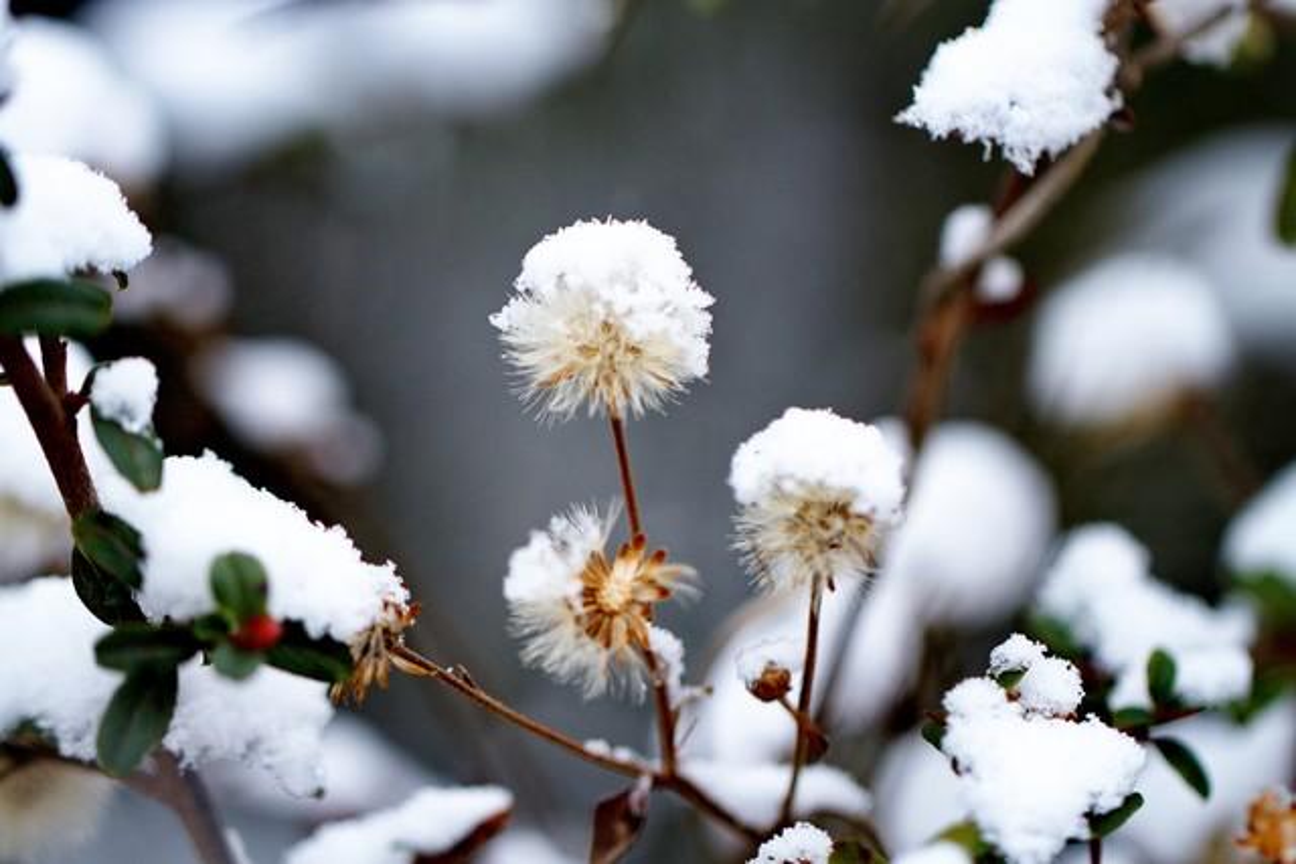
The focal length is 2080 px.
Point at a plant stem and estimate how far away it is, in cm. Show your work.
Pixel: (568, 743)
Edges: (389, 650), (762, 832)
Size in pixels = sqrt((762 - 389)^2 + (832 - 650)^2) = 415 px
True size: about 4.6 cm
Depth = focal length * true size / size in pixels = 2080 * 4.6 / 415 = 23.1 cm
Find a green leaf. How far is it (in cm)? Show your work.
Pixel: (136, 719)
Edges: (108, 773), (163, 670)
Size in pixels = sqrt((163 - 108)^2 + (773 - 670)^2) = 117 px
True size: about 1.2 cm
Depth = focal length * true size / size in pixels = 2080 * 1.2 / 117 = 21.3 cm
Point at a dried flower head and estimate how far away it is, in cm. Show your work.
Pixel: (606, 320)
Edges: (501, 338), (713, 300)
Size in pixels = sqrt((713 - 501)^2 + (338 - 300)^2) = 215 px
True size: about 2.3 cm
Depth = focal length * true size / size in pixels = 2080 * 2.3 / 215 = 22.3 cm
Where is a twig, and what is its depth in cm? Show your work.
Pixel: (804, 695)
Edges: (786, 820), (819, 577)
Size in pixels = sqrt((819 - 786)^2 + (820 - 577)^2) = 245 px
True size: about 2.6 cm
Depth = focal length * true size / size in pixels = 2080 * 2.6 / 245 = 22.1 cm
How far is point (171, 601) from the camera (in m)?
0.21
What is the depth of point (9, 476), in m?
0.28
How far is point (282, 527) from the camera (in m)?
0.22
